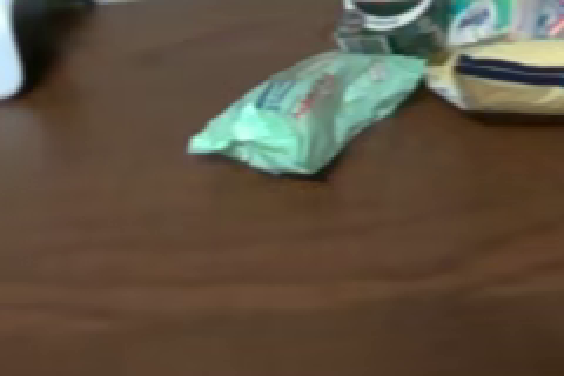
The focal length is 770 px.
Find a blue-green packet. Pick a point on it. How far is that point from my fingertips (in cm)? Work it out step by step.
Where the fingertips would meet: pixel (325, 366), depth ≈ 9.5 cm
Blue-green packet: pixel (290, 125), depth ≈ 38.5 cm
Ahead = object depth - fingertip depth = 38.5 - 9.5 = 29.0 cm
Right of the fingertips ≈ -1.8 cm
Down from the fingertips ≈ -1.5 cm
Total distance = √(ahead² + right² + down²) = √(29.0² + (-1.8)² + (-1.5)²) = 29.1 cm
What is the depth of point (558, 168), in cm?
38.3
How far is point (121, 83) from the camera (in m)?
0.51
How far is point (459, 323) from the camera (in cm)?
30.7
